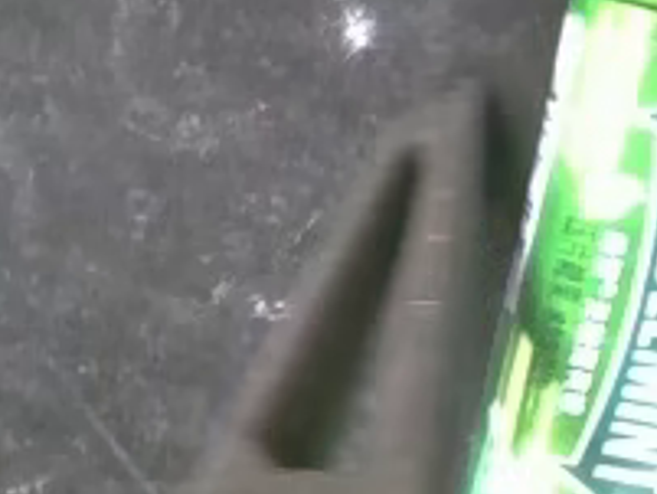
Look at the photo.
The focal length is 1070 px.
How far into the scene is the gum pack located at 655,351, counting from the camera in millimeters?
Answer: 109 mm.
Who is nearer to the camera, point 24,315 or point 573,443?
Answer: Point 573,443.
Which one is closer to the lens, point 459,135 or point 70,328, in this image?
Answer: Point 459,135.
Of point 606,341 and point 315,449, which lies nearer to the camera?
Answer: Point 315,449.
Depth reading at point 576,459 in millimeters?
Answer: 115 mm.
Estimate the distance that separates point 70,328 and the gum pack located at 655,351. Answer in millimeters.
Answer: 74 mm.
